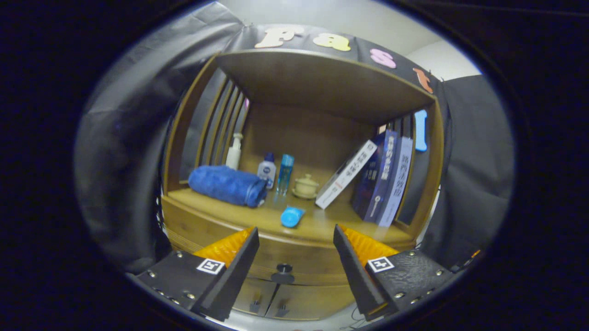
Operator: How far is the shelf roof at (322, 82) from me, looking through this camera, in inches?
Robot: ~12.7 inches
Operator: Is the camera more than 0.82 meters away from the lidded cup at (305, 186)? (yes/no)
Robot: No
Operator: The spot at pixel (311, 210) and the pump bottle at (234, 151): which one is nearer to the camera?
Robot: The spot at pixel (311, 210)
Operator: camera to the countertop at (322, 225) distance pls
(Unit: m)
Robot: ~0.275 meters
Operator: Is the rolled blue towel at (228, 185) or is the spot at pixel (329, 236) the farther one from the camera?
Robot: The rolled blue towel at (228, 185)
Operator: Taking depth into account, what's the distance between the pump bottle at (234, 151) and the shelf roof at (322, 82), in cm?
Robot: ~35.4 centimeters
